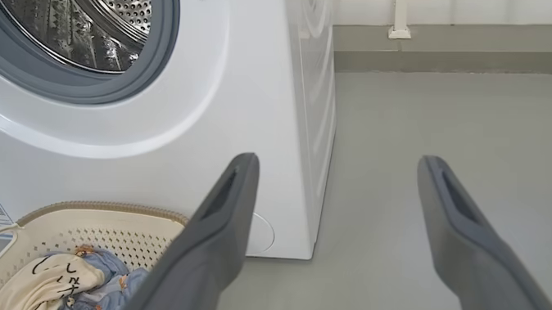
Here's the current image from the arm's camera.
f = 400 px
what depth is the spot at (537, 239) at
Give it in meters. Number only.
0.622

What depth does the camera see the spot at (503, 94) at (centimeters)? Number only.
99.1

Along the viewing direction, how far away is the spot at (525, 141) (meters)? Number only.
0.821

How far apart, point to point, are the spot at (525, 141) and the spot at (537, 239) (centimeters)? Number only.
28.3

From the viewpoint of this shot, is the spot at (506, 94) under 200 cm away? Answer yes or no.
Yes.

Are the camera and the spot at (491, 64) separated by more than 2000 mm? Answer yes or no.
No.

